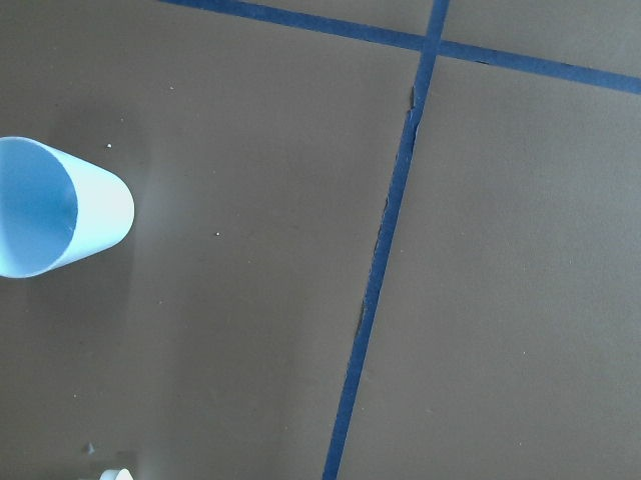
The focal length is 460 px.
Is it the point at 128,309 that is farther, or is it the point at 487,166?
the point at 128,309

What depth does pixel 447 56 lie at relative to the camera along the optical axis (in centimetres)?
31.0

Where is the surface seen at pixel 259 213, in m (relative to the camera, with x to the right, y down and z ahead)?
(-0.043, -0.018, 0.325)

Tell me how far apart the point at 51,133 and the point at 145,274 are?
0.123 meters

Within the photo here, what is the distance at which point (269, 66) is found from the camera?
0.319 meters

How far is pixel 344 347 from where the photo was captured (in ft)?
1.070

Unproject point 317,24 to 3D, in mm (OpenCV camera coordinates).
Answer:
(-3, -146, 315)

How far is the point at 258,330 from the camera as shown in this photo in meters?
0.330

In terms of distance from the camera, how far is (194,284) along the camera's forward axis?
0.332 m

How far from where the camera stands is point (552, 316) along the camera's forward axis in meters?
0.314

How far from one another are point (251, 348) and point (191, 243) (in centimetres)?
8.7

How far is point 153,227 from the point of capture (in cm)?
33.2

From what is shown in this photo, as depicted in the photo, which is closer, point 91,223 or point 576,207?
point 91,223

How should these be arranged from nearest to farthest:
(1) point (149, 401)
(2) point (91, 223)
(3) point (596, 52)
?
(2) point (91, 223) → (3) point (596, 52) → (1) point (149, 401)

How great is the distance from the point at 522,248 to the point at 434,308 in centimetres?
7.2

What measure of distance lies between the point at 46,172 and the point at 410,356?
0.889ft

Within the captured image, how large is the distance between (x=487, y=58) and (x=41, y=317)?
14.40 inches

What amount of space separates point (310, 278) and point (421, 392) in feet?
0.364

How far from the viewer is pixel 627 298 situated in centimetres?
31.0

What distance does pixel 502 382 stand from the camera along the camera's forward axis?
319mm

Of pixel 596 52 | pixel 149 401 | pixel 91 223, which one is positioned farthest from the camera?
pixel 149 401

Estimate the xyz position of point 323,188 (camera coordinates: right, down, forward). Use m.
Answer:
(0.001, -0.035, 0.321)
